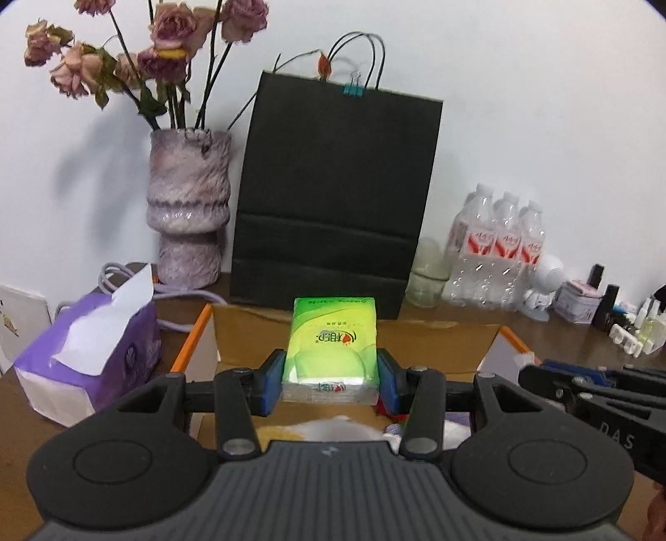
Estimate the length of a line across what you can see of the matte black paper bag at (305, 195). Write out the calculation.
Actual size ≈ 25.2 cm
Endpoints: (239, 184), (423, 216)
Apparent size = √((423 - 239)² + (216 - 184)²) = 187 px
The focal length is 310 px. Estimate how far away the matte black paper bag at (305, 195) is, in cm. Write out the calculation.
Distance = focal length · actual size / apparent size = 310 · 25.2 / 187 = 41.8 cm
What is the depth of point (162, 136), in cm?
34.2
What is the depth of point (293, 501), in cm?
4.3
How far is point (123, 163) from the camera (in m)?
0.463
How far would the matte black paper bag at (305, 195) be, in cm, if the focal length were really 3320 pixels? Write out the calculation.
Distance = focal length · actual size / apparent size = 3320 · 25.2 / 187 = 447.4 cm
